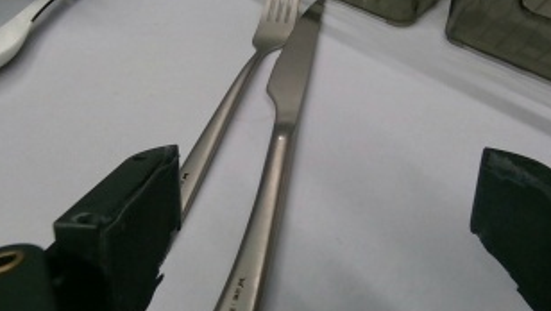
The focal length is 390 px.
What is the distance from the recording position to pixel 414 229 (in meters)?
0.149

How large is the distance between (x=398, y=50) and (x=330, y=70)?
40 millimetres

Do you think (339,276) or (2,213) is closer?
(339,276)

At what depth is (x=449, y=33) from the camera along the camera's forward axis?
8.20 inches

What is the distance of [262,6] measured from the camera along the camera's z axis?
0.260m

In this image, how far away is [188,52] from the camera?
239 millimetres

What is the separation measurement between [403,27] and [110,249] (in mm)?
211

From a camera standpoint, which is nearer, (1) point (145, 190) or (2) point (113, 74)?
(1) point (145, 190)

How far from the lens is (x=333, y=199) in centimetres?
16.2

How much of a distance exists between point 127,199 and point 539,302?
8.1 cm

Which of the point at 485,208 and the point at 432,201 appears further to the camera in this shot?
the point at 432,201

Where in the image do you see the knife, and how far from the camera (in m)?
(279,165), 0.174 m

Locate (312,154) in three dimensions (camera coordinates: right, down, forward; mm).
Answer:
(17, -1, 178)

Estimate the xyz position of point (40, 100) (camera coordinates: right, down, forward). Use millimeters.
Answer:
(-139, -32, 230)

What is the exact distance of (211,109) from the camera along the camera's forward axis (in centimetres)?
20.6

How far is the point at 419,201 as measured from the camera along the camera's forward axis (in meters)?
0.156

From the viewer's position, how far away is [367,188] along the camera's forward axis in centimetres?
16.3

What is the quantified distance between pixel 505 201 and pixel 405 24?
166 mm
